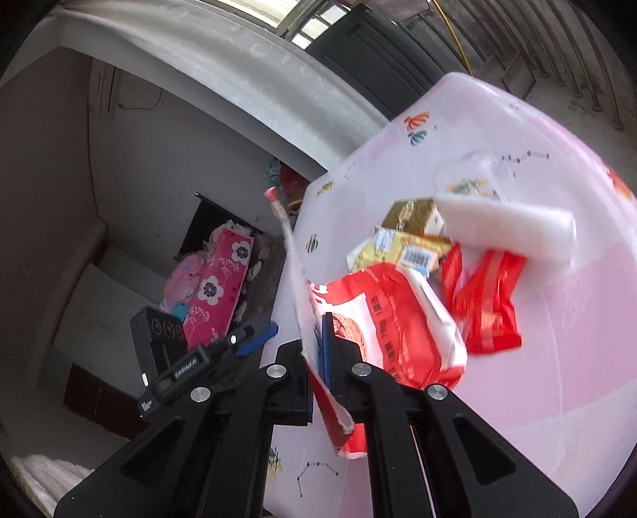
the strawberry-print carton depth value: No strawberry-print carton in this image.
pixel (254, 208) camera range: 2.18 meters.
